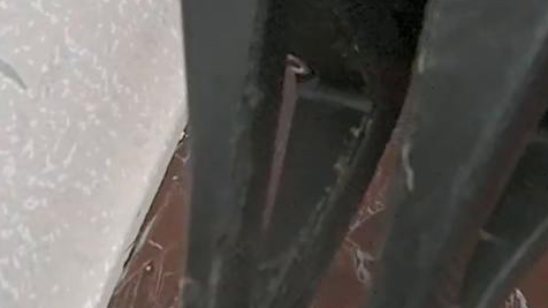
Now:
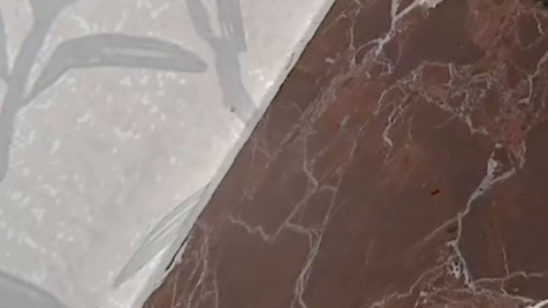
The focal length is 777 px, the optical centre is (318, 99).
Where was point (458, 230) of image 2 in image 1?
out of view
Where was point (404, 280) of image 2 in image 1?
out of view
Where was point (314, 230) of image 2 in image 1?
out of view
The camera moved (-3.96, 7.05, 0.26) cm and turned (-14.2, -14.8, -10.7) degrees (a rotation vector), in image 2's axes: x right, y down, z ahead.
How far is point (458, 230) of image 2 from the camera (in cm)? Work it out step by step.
Match in image 1: out of view, so can't triangulate
Depth by eye: about 42.6 cm
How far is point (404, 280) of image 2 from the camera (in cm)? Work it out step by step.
Match in image 1: out of view, so can't triangulate
Depth by eye: about 42.8 cm
